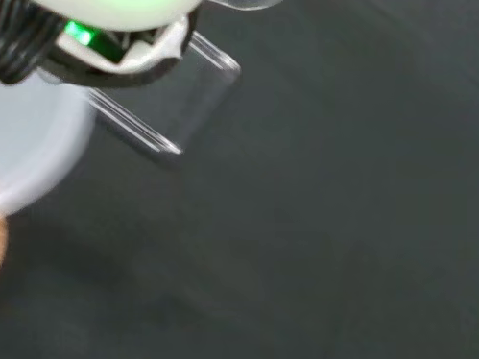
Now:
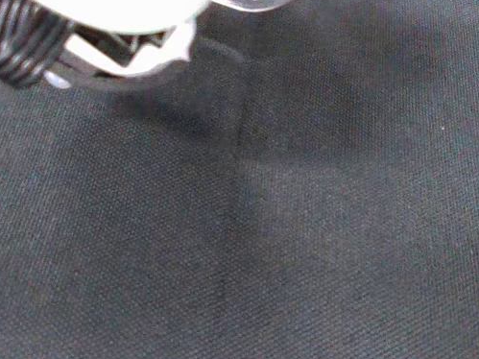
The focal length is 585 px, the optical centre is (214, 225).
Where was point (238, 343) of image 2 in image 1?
out of view
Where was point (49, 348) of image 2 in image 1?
out of view
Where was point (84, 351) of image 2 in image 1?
out of view
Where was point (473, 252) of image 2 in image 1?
out of view
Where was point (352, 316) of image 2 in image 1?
out of view
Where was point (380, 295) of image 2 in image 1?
out of view
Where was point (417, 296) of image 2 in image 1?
out of view
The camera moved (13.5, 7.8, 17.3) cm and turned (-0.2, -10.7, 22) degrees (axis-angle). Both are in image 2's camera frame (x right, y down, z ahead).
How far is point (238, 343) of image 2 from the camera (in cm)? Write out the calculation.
Match in image 1: out of view, so can't triangulate
Depth ~ 10.6 cm
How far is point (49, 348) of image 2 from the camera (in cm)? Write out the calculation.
Match in image 1: out of view, so can't triangulate
Depth ~ 10.1 cm
